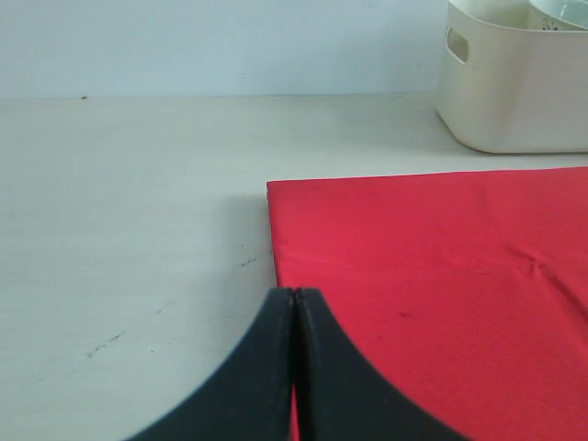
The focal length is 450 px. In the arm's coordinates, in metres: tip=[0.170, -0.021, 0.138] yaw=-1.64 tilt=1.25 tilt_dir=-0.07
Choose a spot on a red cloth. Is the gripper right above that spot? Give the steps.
Red cloth: at (452, 275)
Going straight down, the gripper lands: below the picture
Gap right in the picture ≈ 0.120 m
Gap up in the picture ≈ 0.159 m
Picture right, in the arm's axes = (cos(yaw), sin(yaw)) = (cos(-1.64), sin(-1.64)) = (-0.069, -0.998)
Picture up, in the arm's axes = (-sin(yaw), cos(yaw)) = (0.998, -0.069)
Move = gap right · picture right + gap up · picture up = 0.120 · (-0.069, -0.998) + 0.159 · (0.998, -0.069) = (0.150, -0.131) m
Target = tip + move = (0.170, -0.021) + (0.150, -0.131) = (0.320, -0.152) m
Distance to move = √(0.150² + (-0.131)²) = 0.199 m
Lined up (within 0.02 m)? 0.199 ≥ 0.02, so no
